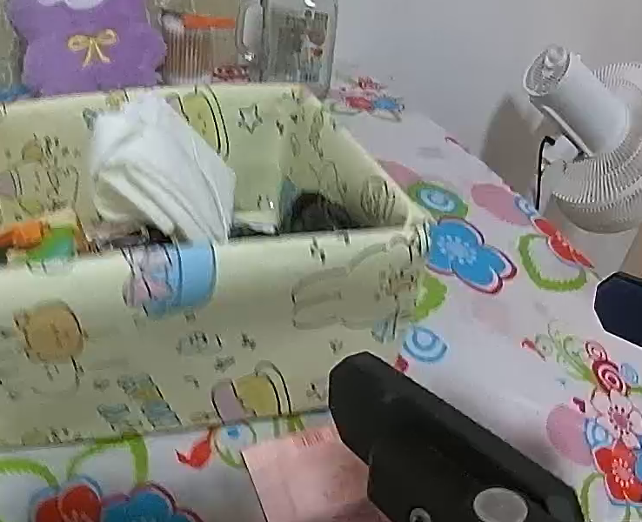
Between the spot at pixel x=421, y=228 and the spot at pixel x=585, y=307, the lens is nearest to the spot at pixel x=421, y=228.
In camera coordinates, the spot at pixel x=8, y=442 has a depth of 7 inches.
Taking depth into account, the spot at pixel x=585, y=307 and the spot at pixel x=421, y=228 are 9 inches apart.
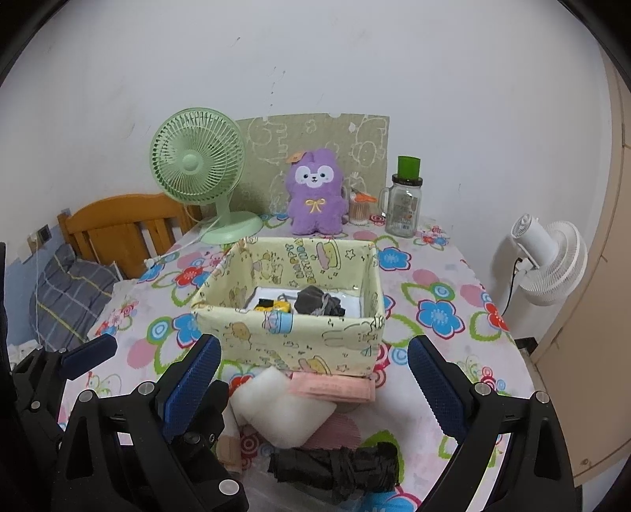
Between the spot at pixel x=126, y=317 and the spot at pixel x=306, y=408, the lens is nearest to the spot at pixel x=306, y=408.
In camera coordinates, the spot at pixel x=319, y=469 has a depth of 6 inches.
Taking depth into account, the spot at pixel x=303, y=111 and the spot at pixel x=306, y=408 are 25 inches apart.
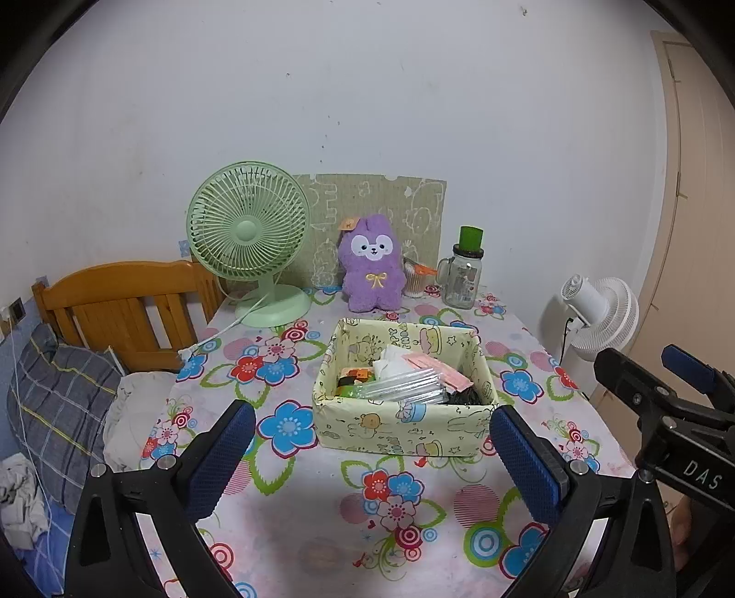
Between the spot at pixel x=221, y=167 and the spot at pixel x=213, y=523, the lens is nearest to the spot at pixel x=213, y=523.
In camera coordinates, the spot at pixel x=239, y=522 has a depth of 9 inches.
Taking depth into account, the spot at pixel x=449, y=281 and the spot at pixel x=427, y=468 are 17 inches apart.
